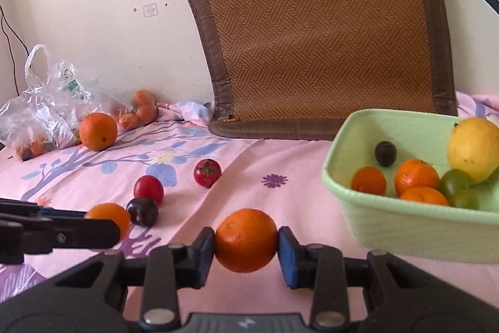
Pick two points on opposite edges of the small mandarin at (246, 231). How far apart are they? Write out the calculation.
Actual size ≈ 3.2 cm
Opposite edges: (246, 208), (246, 273)
Apparent size = 273 − 208 = 65 px
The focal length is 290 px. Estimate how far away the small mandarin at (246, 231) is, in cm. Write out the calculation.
Distance = focal length × actual size ÷ apparent size = 290 × 3.2 ÷ 65 = 14.3 cm
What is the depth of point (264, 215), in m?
0.14
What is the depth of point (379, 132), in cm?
28.1
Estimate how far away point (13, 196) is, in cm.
33.5
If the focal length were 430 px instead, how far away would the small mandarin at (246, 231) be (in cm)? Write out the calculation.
Distance = focal length × actual size ÷ apparent size = 430 × 3.2 ÷ 65 = 21.2 cm
